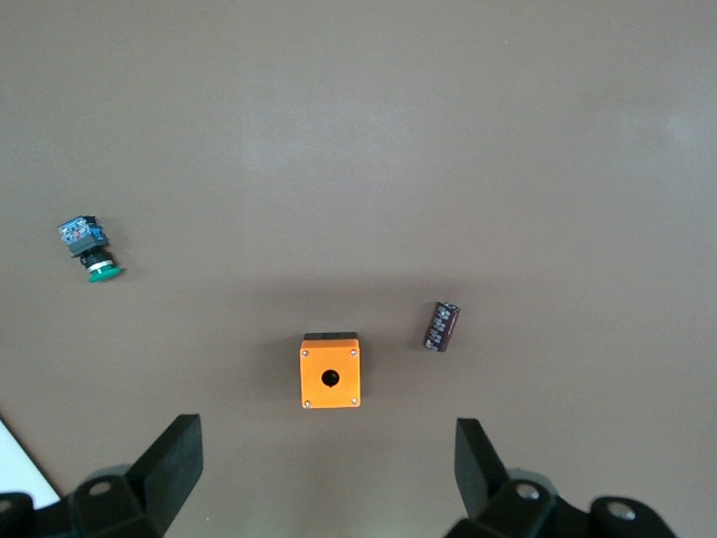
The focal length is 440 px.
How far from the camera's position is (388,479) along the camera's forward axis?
24.58 inches

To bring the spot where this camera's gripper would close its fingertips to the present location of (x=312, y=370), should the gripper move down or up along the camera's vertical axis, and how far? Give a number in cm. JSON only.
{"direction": "down", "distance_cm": 6.2}

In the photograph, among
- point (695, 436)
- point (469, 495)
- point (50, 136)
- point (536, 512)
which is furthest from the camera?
point (695, 436)

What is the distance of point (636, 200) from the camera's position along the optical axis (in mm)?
576

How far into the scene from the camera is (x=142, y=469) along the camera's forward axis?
0.379 feet

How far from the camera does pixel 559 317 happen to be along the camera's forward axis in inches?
23.52

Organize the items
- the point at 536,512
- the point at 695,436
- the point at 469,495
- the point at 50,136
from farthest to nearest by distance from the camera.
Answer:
the point at 695,436
the point at 50,136
the point at 469,495
the point at 536,512

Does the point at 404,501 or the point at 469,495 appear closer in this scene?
the point at 469,495

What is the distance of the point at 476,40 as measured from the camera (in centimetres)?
53.5

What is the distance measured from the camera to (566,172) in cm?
56.6

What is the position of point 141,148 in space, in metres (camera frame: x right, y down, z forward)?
(-0.273, -0.152, 0.536)

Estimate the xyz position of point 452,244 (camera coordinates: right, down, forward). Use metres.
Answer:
(0.120, -0.034, 0.574)

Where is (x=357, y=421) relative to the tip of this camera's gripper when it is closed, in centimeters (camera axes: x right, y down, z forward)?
(0.6, 15.3, 44.4)

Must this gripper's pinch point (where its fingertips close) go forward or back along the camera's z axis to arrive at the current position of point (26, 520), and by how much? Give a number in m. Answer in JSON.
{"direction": "back", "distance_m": 0.065}

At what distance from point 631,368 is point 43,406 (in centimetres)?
81.9

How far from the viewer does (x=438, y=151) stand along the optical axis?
554 millimetres

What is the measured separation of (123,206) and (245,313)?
20.4 cm

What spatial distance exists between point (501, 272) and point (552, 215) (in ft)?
0.33

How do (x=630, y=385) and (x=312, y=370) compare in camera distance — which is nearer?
(x=312, y=370)

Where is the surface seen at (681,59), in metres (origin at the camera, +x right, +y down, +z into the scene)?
(0.409, -0.269, 0.550)

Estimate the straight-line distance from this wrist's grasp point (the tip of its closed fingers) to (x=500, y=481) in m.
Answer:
0.07

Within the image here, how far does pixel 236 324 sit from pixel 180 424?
1.484 feet

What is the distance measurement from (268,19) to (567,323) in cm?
55.4

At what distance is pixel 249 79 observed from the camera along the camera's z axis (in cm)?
52.9

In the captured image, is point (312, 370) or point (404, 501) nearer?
point (312, 370)

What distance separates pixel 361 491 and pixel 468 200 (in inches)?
17.31

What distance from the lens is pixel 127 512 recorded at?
0.10 metres
